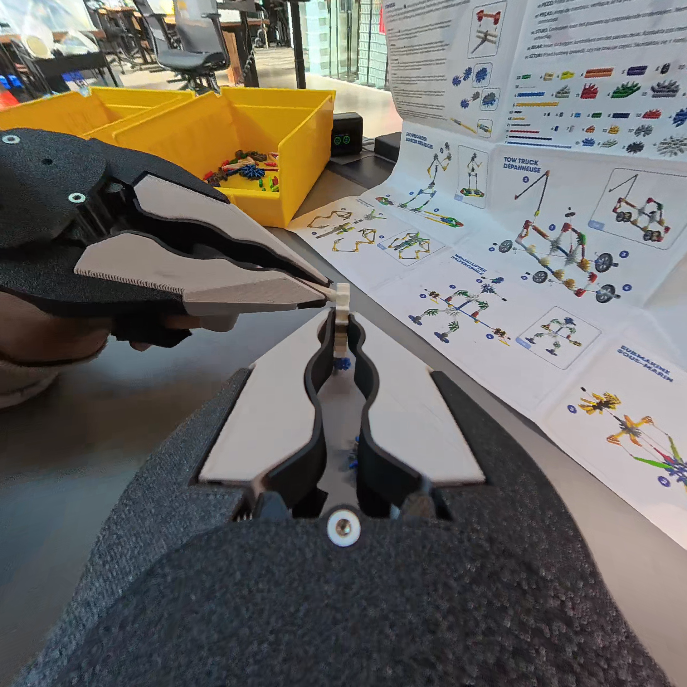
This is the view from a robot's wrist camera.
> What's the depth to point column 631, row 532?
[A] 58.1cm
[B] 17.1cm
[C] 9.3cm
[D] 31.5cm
B
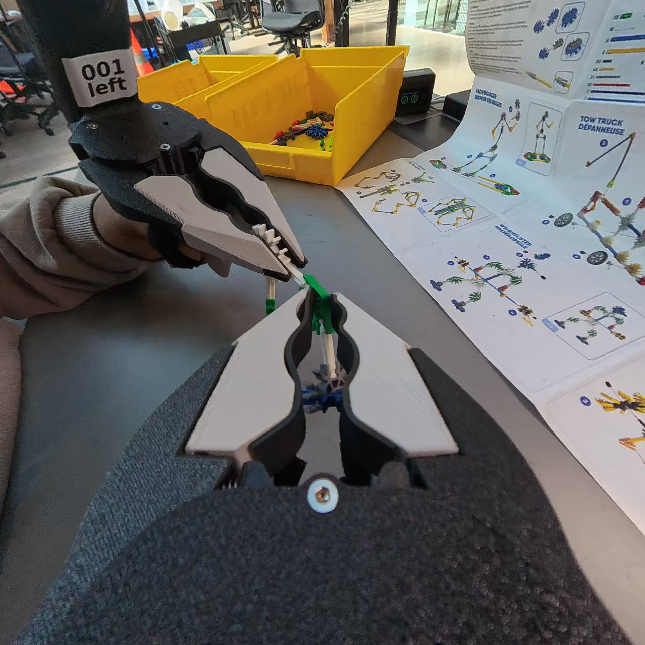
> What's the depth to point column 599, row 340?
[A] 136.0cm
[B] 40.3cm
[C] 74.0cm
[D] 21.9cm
D
